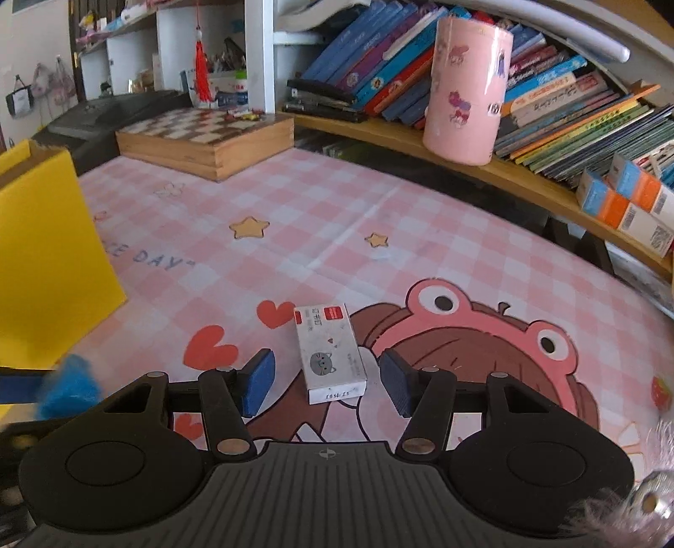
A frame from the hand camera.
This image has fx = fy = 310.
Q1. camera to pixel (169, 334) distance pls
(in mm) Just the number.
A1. 181

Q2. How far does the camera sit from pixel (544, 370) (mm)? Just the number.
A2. 164

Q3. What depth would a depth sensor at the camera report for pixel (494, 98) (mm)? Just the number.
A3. 252

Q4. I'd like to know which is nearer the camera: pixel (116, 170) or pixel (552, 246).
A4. pixel (552, 246)

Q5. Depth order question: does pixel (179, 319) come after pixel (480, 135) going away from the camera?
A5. No.

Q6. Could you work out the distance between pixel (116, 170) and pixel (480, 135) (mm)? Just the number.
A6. 496

